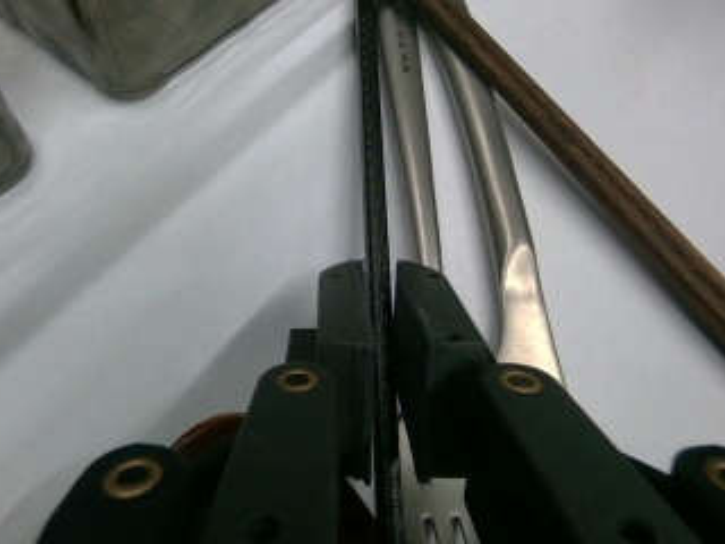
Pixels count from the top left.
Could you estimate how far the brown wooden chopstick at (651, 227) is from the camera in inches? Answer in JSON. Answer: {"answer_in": 5.4}
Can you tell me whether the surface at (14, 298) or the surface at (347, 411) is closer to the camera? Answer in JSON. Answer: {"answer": "surface at (347, 411)"}
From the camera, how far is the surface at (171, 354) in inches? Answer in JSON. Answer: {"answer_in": 4.3}
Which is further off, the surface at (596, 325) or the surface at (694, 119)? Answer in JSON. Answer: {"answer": "surface at (694, 119)"}
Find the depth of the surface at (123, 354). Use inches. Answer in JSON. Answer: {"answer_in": 4.2}
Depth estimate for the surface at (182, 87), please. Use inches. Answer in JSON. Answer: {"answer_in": 5.5}
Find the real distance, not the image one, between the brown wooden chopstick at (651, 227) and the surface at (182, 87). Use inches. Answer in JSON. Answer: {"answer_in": 5.4}
